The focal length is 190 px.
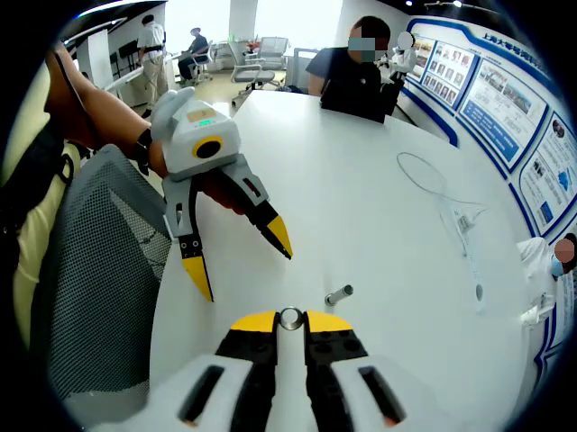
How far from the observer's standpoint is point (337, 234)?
277mm

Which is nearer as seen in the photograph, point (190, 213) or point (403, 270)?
point (190, 213)

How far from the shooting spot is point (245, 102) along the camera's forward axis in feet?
1.641

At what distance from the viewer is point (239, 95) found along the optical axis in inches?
82.32

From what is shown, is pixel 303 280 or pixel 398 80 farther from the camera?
pixel 398 80

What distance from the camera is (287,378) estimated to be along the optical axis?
0.537ft

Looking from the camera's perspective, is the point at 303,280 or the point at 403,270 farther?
the point at 403,270

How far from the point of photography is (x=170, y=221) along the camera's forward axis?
158 millimetres

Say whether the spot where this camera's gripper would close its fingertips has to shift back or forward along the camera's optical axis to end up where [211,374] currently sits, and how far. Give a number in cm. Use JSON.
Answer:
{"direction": "back", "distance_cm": 8.0}

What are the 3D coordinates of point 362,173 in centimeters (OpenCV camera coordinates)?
(14.8, -10.2, 36.5)

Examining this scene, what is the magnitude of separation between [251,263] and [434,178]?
1.692 ft

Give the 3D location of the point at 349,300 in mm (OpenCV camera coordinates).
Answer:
(75, 102, 225)

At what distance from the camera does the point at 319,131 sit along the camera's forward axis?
43.3 cm

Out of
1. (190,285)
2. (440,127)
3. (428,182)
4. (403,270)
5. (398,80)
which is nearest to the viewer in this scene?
(190,285)

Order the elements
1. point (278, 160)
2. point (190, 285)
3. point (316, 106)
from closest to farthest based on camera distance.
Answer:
1. point (190, 285)
2. point (278, 160)
3. point (316, 106)

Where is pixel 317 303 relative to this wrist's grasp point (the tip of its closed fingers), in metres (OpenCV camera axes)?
(0.028, 0.039, 0.093)

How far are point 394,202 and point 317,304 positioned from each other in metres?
0.250

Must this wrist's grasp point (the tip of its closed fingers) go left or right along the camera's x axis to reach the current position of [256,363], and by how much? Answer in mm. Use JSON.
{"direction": "left", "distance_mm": 17}

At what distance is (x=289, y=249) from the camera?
0.684ft

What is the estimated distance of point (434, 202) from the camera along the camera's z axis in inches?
14.10

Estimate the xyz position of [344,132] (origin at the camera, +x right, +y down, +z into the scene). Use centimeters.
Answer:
(14.2, -23.9, 45.2)

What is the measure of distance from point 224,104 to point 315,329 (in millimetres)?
2699

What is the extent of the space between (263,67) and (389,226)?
2.930m

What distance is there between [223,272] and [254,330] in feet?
0.541

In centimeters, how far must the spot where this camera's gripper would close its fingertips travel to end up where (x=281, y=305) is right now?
9.7

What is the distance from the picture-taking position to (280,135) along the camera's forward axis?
402mm

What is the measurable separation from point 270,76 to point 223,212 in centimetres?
228.6
